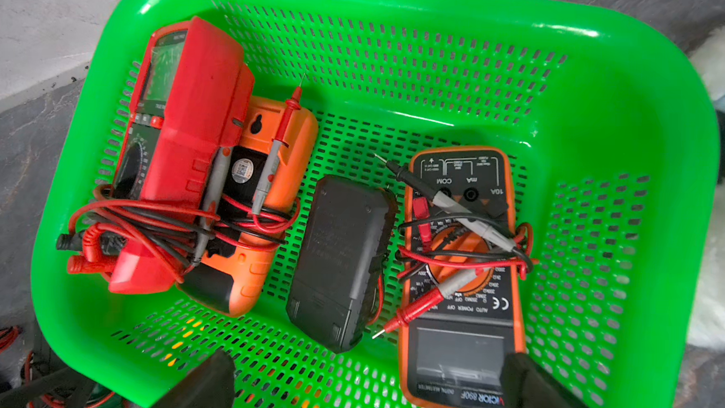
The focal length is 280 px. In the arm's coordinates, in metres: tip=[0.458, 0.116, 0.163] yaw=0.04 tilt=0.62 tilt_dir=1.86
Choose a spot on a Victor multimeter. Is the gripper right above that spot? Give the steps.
Victor multimeter: pixel (456, 343)
Going straight down, the gripper lands at: (400, 304)
Gap right in the picture ~ 0.036 m
Gap up in the picture ~ -0.022 m
Picture right, in the arm's axes = (cos(yaw), sin(yaw)) = (cos(0.04), sin(0.04)) = (0.999, 0.040)
Picture up, in the arm's axes = (-sin(yaw), cos(yaw)) = (-0.040, 0.999)
Move = gap right * picture right + gap up * picture up = 0.036 * (0.999, 0.040) + (-0.022) * (-0.040, 0.999) = (0.037, -0.021) m
New position = tip + move = (0.458, 0.116) + (0.037, -0.021) = (0.495, 0.095) m
Length of the move = sqrt(0.037**2 + (-0.021)**2) = 0.043 m
Lined up (within 0.02 m)? 0.043 >= 0.02, so no
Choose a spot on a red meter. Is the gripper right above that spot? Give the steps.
Red meter: pixel (189, 104)
Going straight down, the gripper lands at: (400, 304)
Gap right in the picture ~ -0.126 m
Gap up in the picture ~ 0.117 m
Picture right, in the arm's axes = (cos(yaw), sin(yaw)) = (cos(0.04), sin(0.04)) = (0.999, 0.040)
Picture up, in the arm's axes = (-sin(yaw), cos(yaw)) = (-0.040, 0.999)
Move = gap right * picture right + gap up * picture up = -0.126 * (0.999, 0.040) + 0.117 * (-0.040, 0.999) = (-0.131, 0.112) m
New position = tip + move = (0.458, 0.116) + (-0.131, 0.112) = (0.327, 0.228) m
Length of the move = sqrt((-0.131)**2 + 0.112**2) = 0.172 m
Lined up (within 0.02 m)? 0.172 >= 0.02, so no
